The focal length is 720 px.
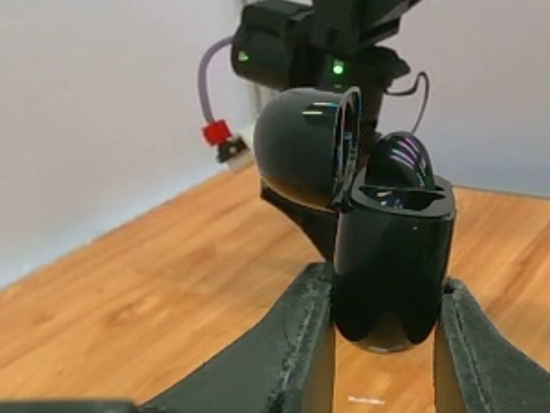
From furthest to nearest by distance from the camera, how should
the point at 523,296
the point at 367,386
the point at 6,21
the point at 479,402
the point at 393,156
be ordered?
the point at 6,21 > the point at 523,296 > the point at 367,386 > the point at 393,156 > the point at 479,402

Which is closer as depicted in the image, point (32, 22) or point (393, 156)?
point (393, 156)

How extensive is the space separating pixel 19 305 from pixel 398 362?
371 mm

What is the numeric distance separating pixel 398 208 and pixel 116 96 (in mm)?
782

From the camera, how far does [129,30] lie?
862 millimetres

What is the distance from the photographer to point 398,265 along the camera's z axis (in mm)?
115

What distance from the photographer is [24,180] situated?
0.785m

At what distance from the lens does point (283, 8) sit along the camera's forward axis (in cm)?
57.3

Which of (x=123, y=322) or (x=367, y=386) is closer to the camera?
(x=367, y=386)

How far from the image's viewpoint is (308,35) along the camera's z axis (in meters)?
0.544

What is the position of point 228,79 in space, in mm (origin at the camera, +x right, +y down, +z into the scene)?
(-61, -175, 1010)

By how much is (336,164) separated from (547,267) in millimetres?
567

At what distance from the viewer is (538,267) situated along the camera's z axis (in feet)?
2.060

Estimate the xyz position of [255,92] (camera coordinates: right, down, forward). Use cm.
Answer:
(-2.5, -16.4, 105.1)

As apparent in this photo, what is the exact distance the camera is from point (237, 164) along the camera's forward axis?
64.5cm

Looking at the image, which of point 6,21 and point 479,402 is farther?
point 6,21

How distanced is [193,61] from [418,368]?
22.29 inches

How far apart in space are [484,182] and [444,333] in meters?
0.833

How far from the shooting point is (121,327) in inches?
25.29

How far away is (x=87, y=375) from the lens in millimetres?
585

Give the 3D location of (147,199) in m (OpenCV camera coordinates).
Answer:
(-0.154, -0.009, 0.922)

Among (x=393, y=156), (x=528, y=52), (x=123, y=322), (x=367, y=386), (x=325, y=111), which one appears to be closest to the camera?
(x=325, y=111)

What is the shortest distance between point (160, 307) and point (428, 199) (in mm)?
564
